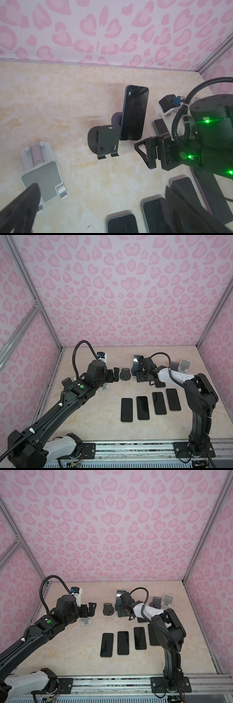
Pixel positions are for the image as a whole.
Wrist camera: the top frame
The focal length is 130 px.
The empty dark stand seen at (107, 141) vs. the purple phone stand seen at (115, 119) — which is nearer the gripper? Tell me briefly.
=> Nearer: the empty dark stand
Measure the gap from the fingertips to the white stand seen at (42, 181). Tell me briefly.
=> 21 cm away.
